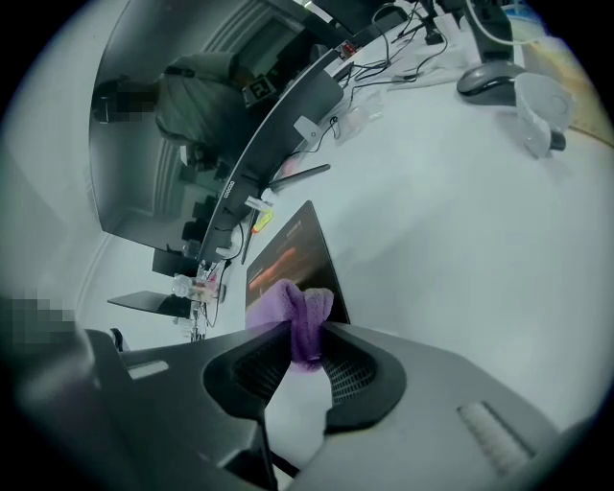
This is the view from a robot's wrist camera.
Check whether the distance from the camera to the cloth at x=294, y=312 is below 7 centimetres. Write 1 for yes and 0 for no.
0

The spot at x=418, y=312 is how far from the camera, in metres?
Approximately 0.081 metres.

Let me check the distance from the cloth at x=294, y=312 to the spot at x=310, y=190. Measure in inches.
It comes to 7.6 inches.

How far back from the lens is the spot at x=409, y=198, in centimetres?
10.8 centimetres, roughly.

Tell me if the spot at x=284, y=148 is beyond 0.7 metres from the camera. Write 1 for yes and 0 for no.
0

